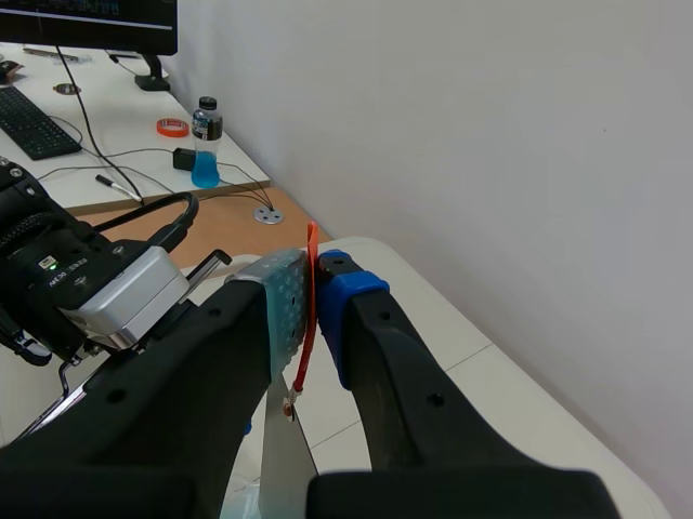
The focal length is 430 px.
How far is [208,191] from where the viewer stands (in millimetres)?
1076

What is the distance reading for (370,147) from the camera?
88.1cm

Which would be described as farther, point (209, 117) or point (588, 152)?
point (209, 117)

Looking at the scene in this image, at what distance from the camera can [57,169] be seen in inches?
39.10

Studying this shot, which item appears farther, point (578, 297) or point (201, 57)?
point (201, 57)

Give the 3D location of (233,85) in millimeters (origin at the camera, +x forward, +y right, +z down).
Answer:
(1256, -356, -511)

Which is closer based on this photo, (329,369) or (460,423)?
(460,423)

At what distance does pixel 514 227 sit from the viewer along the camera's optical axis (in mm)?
678

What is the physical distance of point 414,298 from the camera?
24.45 inches

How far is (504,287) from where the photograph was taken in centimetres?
71.9

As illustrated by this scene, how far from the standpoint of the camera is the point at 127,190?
3.254ft

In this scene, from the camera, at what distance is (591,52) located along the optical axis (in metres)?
0.533

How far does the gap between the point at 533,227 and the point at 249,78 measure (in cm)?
89.3

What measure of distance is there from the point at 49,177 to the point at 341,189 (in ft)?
2.205

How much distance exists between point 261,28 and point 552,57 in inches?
30.60

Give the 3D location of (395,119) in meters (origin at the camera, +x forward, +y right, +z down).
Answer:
(0.810, 0.082, -0.263)

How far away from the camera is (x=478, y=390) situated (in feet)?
1.700

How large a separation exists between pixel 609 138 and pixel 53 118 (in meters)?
1.340

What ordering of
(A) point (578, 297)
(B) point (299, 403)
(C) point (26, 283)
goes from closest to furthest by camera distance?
(C) point (26, 283)
(B) point (299, 403)
(A) point (578, 297)

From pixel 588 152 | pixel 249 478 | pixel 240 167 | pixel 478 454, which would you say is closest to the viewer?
pixel 478 454

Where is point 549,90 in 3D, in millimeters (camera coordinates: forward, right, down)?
(584, 273, -232)

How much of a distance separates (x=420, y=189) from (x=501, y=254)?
0.200 m

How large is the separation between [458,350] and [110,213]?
80.7 centimetres
